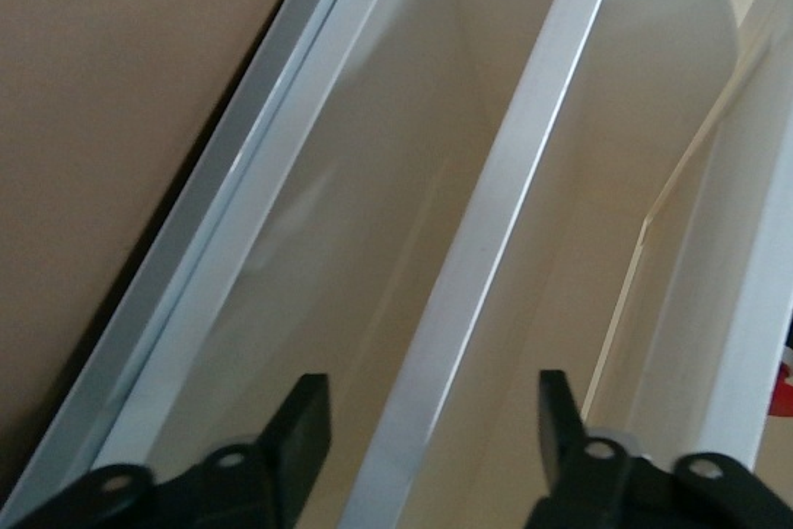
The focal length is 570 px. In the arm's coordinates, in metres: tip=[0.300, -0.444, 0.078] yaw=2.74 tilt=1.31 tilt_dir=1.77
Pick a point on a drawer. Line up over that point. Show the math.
Drawer: pixel (483, 225)
Where the gripper would land: (255, 313)
Error right in the picture ≈ 0.037 m
Error up in the picture ≈ 0.044 m
Picture right, in the arm's axes = (cos(yaw), sin(yaw)) = (cos(2.74), sin(2.74)) = (-0.920, 0.391)
Picture up, in the arm's axes = (-sin(yaw), cos(yaw)) = (-0.391, -0.920)
Move = error right × picture right + error up × picture up = 0.037 × (-0.920, 0.391) + 0.044 × (-0.391, -0.920) = (-0.051, -0.026) m
Target = tip + move = (0.300, -0.444) + (-0.051, -0.026) = (0.249, -0.470) m
Length of the move = √((-0.051)² + (-0.026)²) = 0.057 m
Lined up to begin with (within 0.02 m)? 0.057 ≥ 0.02, so no
